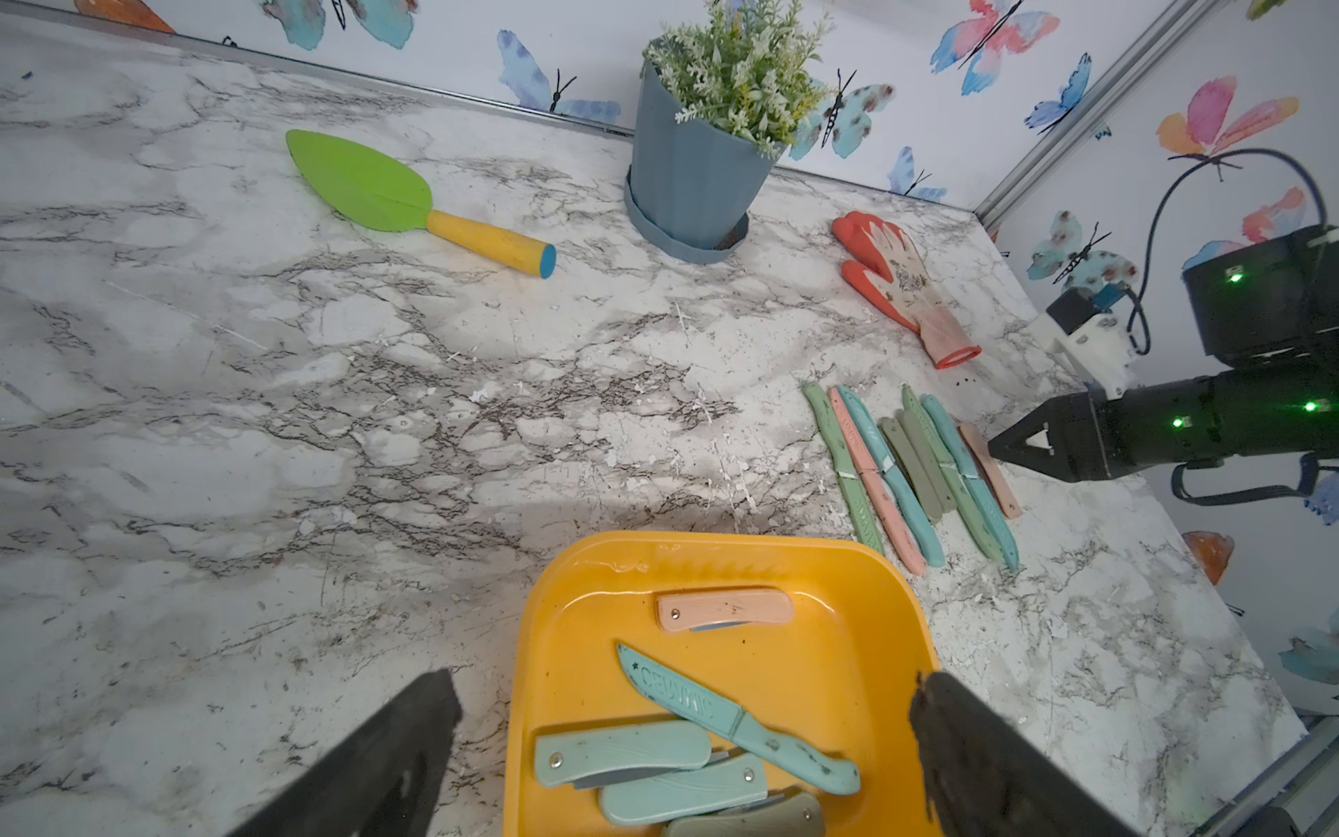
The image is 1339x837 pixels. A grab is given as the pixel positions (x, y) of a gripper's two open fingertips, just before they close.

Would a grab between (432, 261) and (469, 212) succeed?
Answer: Yes

